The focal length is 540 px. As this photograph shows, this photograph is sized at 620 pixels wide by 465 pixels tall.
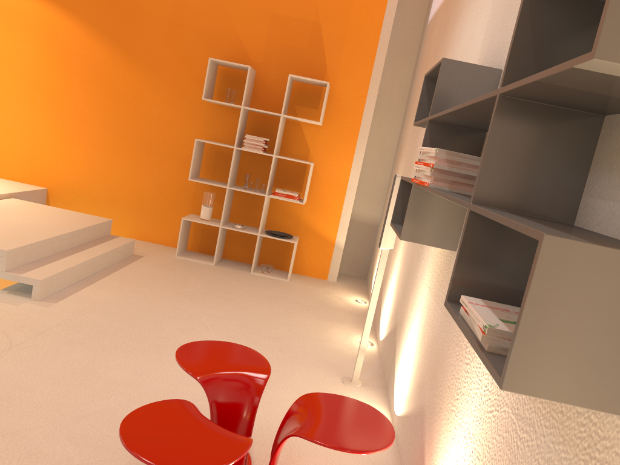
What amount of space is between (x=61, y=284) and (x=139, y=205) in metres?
2.05

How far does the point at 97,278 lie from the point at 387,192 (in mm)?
3092

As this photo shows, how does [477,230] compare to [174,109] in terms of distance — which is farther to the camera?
[174,109]

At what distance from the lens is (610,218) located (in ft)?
3.72

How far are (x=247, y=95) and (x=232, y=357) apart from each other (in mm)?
3582

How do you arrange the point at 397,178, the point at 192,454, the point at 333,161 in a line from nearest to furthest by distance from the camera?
1. the point at 192,454
2. the point at 397,178
3. the point at 333,161

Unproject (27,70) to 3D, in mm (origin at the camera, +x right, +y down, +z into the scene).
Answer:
(-2984, -1711, 5672)

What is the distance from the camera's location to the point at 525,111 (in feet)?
4.14

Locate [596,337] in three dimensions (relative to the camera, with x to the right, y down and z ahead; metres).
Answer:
(0.45, 0.17, 0.85)

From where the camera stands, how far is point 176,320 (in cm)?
377

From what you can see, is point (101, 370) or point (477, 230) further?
point (101, 370)

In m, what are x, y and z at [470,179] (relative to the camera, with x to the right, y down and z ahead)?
(0.59, -0.20, 1.99)

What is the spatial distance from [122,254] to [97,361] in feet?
7.03

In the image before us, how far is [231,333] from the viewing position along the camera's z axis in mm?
3737

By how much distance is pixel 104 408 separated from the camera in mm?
2503

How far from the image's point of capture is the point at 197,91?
5602 millimetres

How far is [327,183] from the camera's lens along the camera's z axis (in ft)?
18.6

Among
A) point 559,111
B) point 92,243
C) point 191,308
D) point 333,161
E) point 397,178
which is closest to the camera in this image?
point 559,111

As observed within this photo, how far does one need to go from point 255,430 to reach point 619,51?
228cm

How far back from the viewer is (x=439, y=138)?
2.29 meters

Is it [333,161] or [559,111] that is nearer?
[559,111]

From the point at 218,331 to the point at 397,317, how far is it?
1233 mm

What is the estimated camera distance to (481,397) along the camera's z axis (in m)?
1.68
